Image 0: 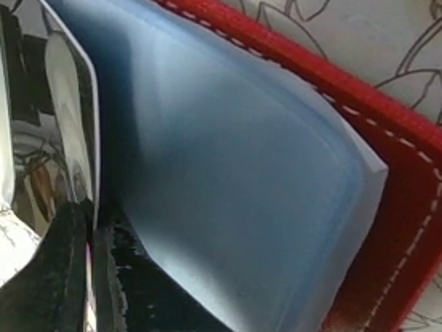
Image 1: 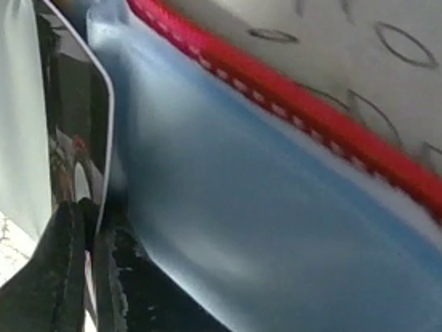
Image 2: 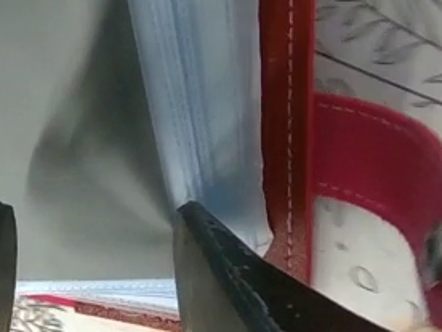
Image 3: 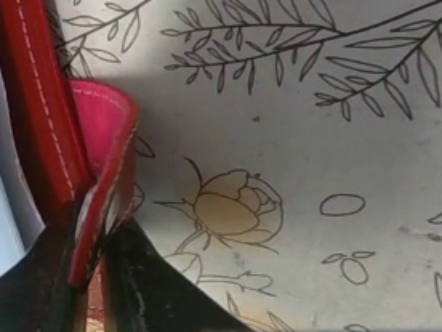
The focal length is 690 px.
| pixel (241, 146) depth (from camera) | 12.7 centimeters |
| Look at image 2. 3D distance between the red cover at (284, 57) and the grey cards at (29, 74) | 5.3 centimeters |
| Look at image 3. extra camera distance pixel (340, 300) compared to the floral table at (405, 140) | 2.3 centimeters |
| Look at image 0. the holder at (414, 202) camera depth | 9.3 centimeters |
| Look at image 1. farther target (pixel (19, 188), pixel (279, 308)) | pixel (19, 188) |
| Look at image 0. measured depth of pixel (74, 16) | 11.2 centimeters |
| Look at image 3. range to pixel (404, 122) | 11.2 centimeters |
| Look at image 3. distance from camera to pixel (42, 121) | 14.0 centimeters |
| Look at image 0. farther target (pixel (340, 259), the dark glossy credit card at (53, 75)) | the dark glossy credit card at (53, 75) |
